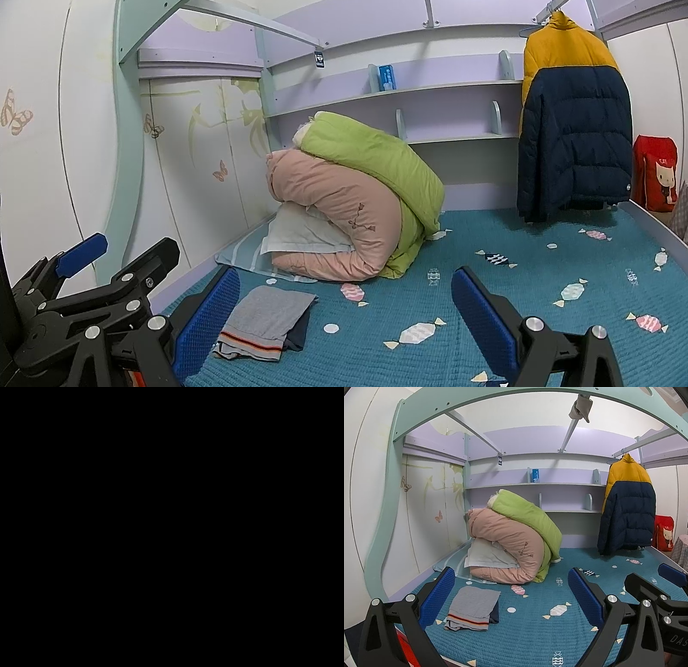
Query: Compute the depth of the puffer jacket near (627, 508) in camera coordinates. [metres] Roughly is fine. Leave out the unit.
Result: 0.87
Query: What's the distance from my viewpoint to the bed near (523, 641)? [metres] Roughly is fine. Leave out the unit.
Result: 0.44
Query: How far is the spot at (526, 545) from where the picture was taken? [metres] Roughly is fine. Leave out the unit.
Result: 0.82
